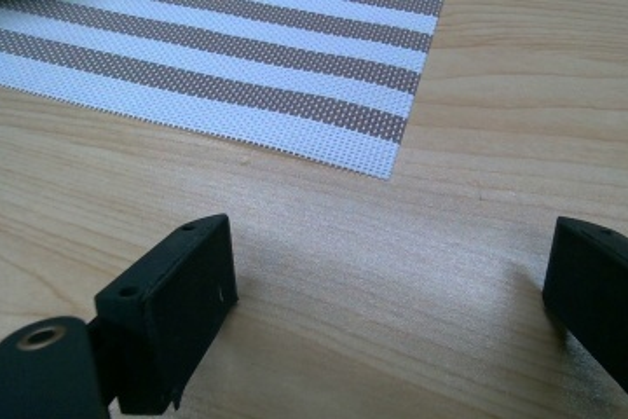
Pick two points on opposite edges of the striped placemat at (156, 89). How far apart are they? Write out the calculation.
Physical size ≈ 14.6 cm
Endpoints: (14, 89), (416, 89)
Apparent size = 416 − 14 = 402 px
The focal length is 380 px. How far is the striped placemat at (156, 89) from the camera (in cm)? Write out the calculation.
Distance from the camera = focal length × physical size ÷ apparent size = 380 × 14.6 ÷ 402 = 13.8 cm
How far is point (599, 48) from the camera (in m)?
0.15
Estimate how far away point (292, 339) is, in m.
0.10
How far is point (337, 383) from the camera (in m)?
0.09
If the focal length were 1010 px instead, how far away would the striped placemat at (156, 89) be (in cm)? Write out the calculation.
Distance from the camera = focal length × physical size ÷ apparent size = 1010 × 14.6 ÷ 402 = 36.7 cm
